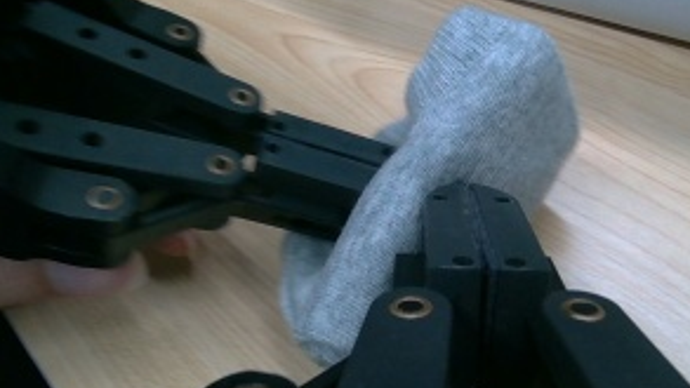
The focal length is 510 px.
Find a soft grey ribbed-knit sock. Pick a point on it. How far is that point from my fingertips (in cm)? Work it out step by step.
Where the fingertips would meet: pixel (463, 238), depth: about 11.2 cm
Soft grey ribbed-knit sock: pixel (488, 130), depth: about 9.1 cm
Ahead = object depth - fingertip depth = 9.1 - 11.2 = -2.1 cm
Right of the fingertips: about 0.3 cm
Down from the fingertips: about -2.0 cm
Total distance = sqrt(ahead^2 + right^2 + down^2) = sqrt((-2.1)^2 + 0.3^2 + (-2.0)^2) = 2.9 cm
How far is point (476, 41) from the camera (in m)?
0.09
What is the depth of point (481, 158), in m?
0.09
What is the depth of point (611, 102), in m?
0.16
